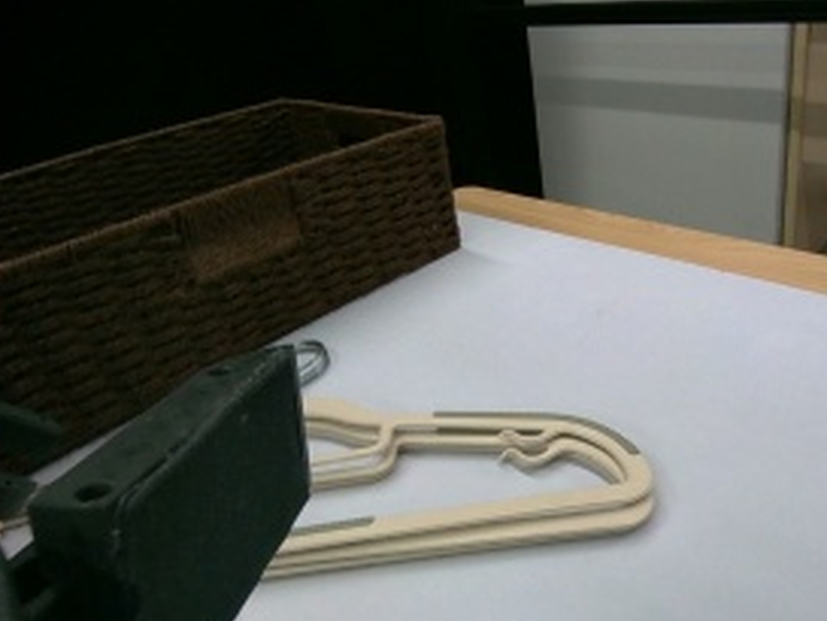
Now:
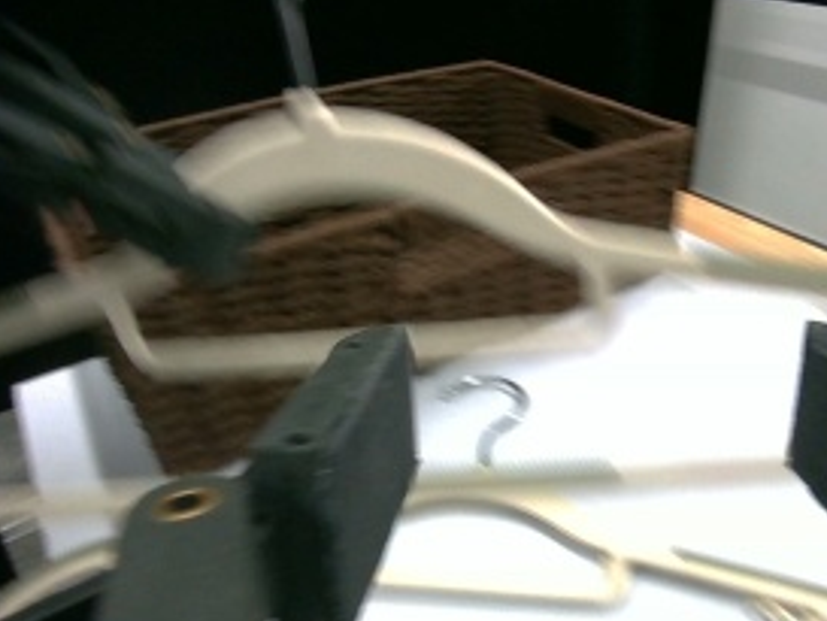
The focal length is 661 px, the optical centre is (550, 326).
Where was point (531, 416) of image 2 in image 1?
[334, 369]
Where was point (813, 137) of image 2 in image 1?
[637, 143]
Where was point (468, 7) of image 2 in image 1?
[291, 71]
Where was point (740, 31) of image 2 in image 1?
[552, 62]
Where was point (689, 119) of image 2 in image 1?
[528, 146]
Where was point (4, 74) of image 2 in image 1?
moved
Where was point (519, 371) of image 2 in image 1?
[323, 336]
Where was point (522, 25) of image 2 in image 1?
[348, 81]
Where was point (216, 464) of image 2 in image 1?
[40, 457]
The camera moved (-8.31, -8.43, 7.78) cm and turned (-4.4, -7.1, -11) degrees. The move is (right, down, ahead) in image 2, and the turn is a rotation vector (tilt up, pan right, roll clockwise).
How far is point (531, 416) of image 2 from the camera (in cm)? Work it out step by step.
In image 1: (334, 369)
Lens distortion: small
Without the rotation = (334, 369) rotated by (4.4, 7.1, 11) degrees = (422, 285)
Parallax in y = 285 - 416 = -131 px
Pixels from centre = 285 - 326 = -41 px
Depth = (focal length * move down - pixels from centre * move ahead) / parallax = (661 * (-8.43) - (-41) * 7.78) / (-131) = (-5572.23 - (-318.98)) / (-131) = -5253.25 / (-131) = 40.1 cm
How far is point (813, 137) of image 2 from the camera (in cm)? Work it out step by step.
In image 1: (637, 143)
Lens distortion: small
Without the rotation = (637, 143) rotated by (4.4, 7.1, 11) degrees = (765, 111)
Parallax in x = 765 - 813 = -48 px
Pixels from centre = 765 - 550 = 215 px
Depth = (focal length * move right - pixels from centre * move ahead) / parallax = (661 * (-8.31) - 215 * 7.78) / (-48) = (-5492.91 - 1672.7) / (-48) = -7165.61 / (-48) = 149.3 cm
